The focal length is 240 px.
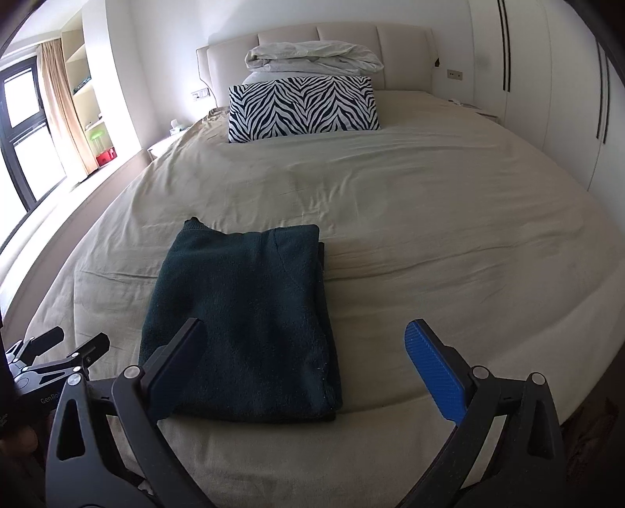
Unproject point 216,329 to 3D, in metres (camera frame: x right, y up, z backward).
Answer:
(-0.088, -0.079, -0.224)

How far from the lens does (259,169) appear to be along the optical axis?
1.960 ft

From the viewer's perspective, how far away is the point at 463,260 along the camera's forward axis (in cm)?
30.0

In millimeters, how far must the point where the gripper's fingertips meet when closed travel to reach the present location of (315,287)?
129

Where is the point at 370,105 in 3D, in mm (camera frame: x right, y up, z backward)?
(257, 566, -791)

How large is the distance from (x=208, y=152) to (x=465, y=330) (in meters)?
0.898

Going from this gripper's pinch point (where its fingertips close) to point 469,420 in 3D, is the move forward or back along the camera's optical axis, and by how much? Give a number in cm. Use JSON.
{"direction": "back", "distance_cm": 8.8}

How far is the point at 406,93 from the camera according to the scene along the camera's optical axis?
1.350 meters

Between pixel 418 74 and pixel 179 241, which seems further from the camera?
pixel 418 74

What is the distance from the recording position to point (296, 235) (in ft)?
1.029

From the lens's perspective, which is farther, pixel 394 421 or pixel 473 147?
pixel 473 147

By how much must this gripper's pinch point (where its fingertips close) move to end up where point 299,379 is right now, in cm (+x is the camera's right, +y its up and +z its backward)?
(-0.6, -7.7, -6.2)

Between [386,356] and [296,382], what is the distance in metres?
0.101

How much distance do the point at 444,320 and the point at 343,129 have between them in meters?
0.780

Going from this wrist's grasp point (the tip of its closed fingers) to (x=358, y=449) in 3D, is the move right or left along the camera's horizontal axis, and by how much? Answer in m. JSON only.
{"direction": "right", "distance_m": 0.048}

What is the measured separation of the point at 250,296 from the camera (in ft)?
0.830

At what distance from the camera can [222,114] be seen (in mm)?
1402

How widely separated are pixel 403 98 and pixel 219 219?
1405mm

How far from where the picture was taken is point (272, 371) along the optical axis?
7.78 inches

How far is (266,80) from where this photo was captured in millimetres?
833

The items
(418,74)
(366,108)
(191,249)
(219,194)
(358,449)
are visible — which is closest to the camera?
(358,449)

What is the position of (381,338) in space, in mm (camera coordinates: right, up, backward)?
(85, -96, -243)

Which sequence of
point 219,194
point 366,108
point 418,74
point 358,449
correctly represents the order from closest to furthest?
point 358,449, point 219,194, point 366,108, point 418,74

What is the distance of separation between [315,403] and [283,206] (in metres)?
0.358

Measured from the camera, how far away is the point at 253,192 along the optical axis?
515 mm

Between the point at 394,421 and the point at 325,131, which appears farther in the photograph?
the point at 325,131

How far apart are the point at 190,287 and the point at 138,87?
7.746 ft
